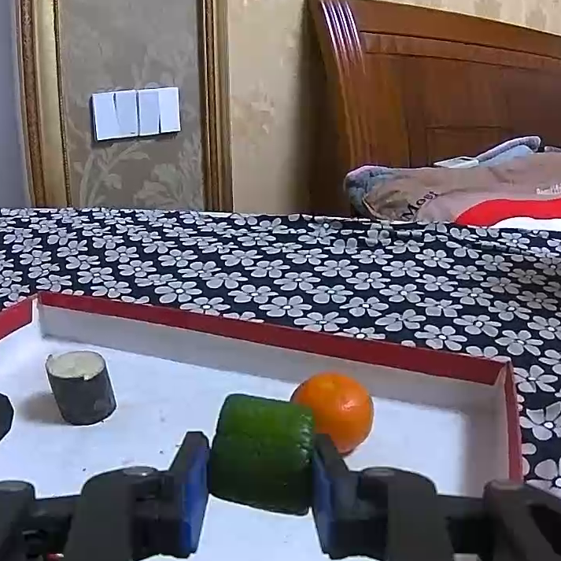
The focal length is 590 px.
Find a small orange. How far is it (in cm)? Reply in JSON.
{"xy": [342, 406], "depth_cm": 28.0}
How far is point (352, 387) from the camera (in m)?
0.289
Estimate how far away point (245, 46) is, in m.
1.189
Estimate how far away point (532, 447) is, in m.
0.286
